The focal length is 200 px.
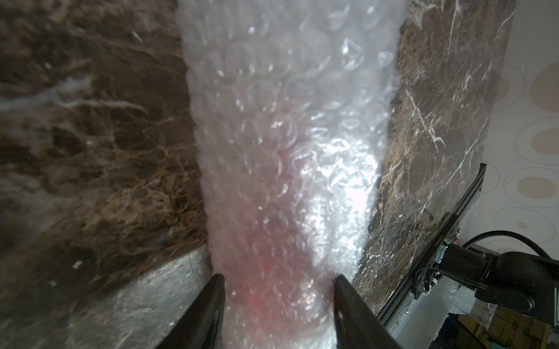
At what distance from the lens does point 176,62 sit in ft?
0.278

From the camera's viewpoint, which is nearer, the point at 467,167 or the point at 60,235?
the point at 60,235

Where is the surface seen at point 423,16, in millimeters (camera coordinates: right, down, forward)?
(143, -144, 189)

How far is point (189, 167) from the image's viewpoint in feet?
0.319

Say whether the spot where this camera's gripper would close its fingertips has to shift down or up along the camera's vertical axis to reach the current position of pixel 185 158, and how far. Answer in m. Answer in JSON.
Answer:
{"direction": "up", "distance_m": 0.058}

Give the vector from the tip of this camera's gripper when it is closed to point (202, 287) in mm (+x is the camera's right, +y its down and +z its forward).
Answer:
(-44, 12, 21)

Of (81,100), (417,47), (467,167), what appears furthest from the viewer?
(467,167)

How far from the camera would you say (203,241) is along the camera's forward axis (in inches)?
4.33

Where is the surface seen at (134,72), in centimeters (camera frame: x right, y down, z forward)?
(-5.7, -3.8, 7.8)

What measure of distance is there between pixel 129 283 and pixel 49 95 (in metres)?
0.080

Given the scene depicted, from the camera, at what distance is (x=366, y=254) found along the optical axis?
0.233 m

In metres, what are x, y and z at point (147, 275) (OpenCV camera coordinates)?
(-0.064, 0.047, 0.097)

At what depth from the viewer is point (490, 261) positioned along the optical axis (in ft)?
1.115

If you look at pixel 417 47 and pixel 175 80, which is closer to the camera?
pixel 175 80

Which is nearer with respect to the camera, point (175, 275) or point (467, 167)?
point (175, 275)

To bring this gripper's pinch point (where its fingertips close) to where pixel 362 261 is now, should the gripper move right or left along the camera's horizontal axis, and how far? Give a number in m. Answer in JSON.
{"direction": "right", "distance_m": 0.101}

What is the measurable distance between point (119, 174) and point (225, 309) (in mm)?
79

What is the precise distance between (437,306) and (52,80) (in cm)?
81.4

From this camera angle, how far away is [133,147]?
83 mm

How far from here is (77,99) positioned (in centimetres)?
7.1

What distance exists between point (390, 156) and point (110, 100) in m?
0.234

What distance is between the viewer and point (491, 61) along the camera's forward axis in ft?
1.144

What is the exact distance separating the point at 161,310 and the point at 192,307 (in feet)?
0.163

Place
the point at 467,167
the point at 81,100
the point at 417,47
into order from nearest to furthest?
the point at 81,100
the point at 417,47
the point at 467,167

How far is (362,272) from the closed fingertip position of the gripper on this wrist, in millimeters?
188

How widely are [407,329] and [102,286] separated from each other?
55.6 centimetres

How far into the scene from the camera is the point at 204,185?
0.328 feet
